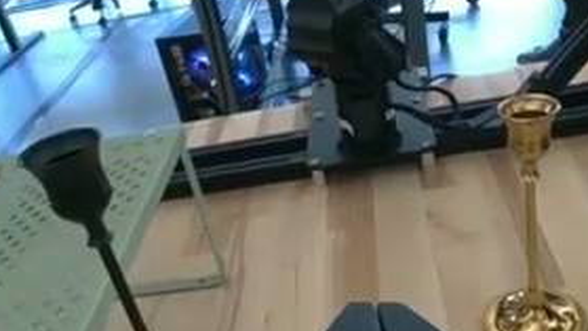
- Estimate depth: the point at x=119, y=117.
- It's about 3153 millimeters away.
- From this vantage point, how far off is the point at x=249, y=285?
- The camera is 567 millimeters from the point at x=249, y=285.
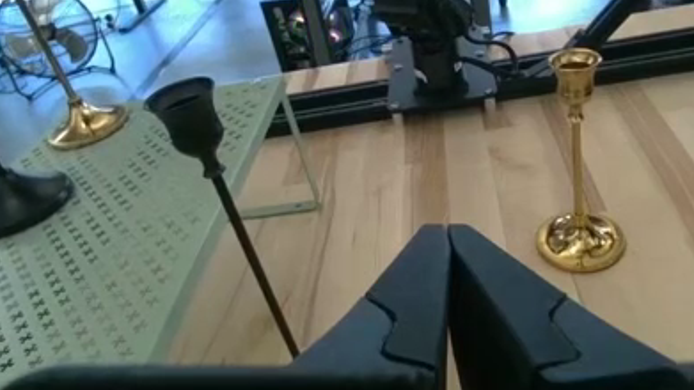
- Estimate depth: the point at x=267, y=20.
- It's about 2516 millimeters away.
- From this vantage point, how far off is the point at x=668, y=52?
- The camera is 638 millimeters from the point at x=668, y=52.
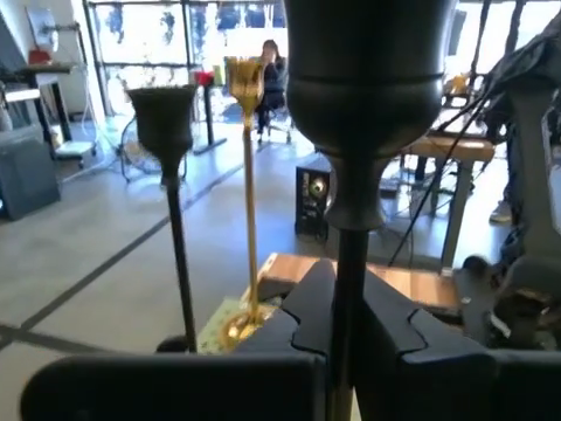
- Estimate depth: the point at x=27, y=281.
- It's about 2174 millimeters away.
- From this vantage point, how far off is the point at x=68, y=337?
- The camera is 1743 millimeters from the point at x=68, y=337.
